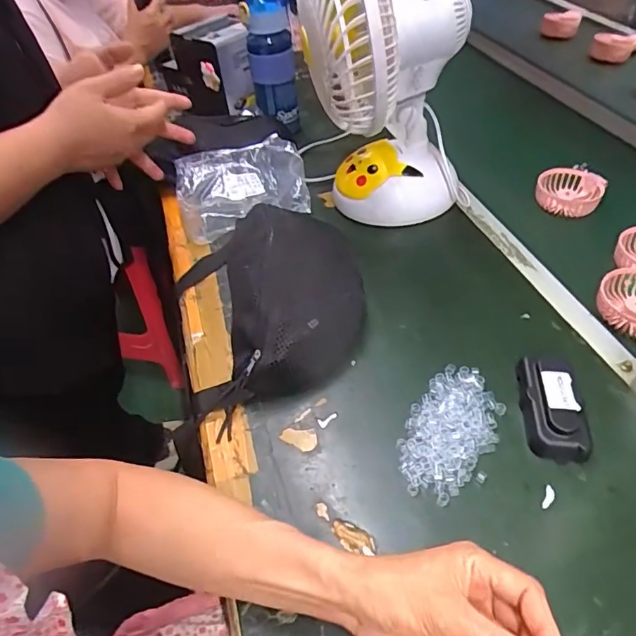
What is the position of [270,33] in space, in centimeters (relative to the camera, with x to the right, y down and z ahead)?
(-7.3, -43.4, 76.9)

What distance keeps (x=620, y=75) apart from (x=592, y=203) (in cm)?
68.1

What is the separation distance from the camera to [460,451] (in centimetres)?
44.1

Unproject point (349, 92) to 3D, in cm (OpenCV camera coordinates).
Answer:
(3.4, -24.0, 53.7)

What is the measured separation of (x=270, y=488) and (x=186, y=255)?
35.0cm

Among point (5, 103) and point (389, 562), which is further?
point (5, 103)

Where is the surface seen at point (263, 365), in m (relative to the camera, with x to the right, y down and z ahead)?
(-0.052, 0.045, 0.477)

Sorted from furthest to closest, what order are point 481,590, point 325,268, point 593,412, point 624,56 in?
1. point 624,56
2. point 325,268
3. point 593,412
4. point 481,590

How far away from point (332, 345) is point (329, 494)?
0.143 metres

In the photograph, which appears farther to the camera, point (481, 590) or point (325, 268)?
point (325, 268)

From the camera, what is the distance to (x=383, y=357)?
52.7 cm

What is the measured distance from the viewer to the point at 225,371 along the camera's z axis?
1.688 feet

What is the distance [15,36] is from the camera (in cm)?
44.8

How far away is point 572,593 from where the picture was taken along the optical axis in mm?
369

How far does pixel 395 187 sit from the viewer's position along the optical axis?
673 mm

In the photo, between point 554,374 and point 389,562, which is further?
point 554,374

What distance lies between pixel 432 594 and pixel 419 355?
27.2 cm

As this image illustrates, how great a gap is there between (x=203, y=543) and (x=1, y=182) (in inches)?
14.48

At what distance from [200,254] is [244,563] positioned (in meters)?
0.415

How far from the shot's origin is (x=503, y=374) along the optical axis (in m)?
0.514

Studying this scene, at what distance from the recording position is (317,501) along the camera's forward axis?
42.8 centimetres

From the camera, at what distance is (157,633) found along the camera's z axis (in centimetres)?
45.7

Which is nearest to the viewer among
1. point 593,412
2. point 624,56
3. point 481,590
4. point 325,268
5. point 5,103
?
point 481,590
